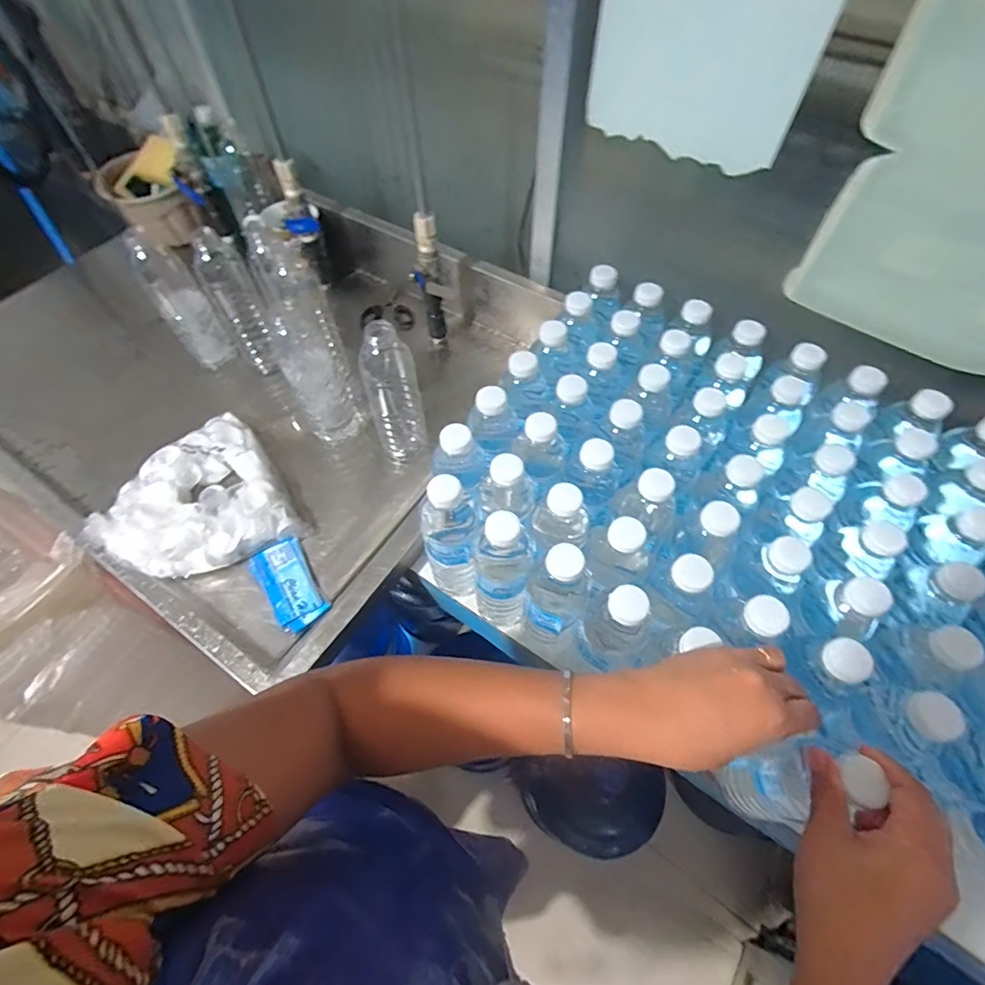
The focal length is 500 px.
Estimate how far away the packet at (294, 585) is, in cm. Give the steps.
Opposite edges: (269, 546), (311, 625)
Real span ≈ 10.4 cm
Span in the image = √((311 − 269)² + (625 − 546)²) = 89 px
Depth = focal length × real span / span in the image = 500 × 10.4 / 89 = 58.4 cm
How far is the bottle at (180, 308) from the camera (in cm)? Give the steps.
Opposite edges: (129, 228), (222, 368)
Real span ≈ 22.7 cm
Span in the image = √((222 − 129)² + (368 − 228)²) = 168 px
Depth = focal length × real span / span in the image = 500 × 22.7 / 168 = 67.6 cm
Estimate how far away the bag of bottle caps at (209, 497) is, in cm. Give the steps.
Opposite edges: (93, 545), (263, 446)
Real span ≈ 24.2 cm
Span in the image = √((263 − 93)² + (545 − 446)²) = 197 px
Depth = focal length × real span / span in the image = 500 × 24.2 / 197 = 61.4 cm
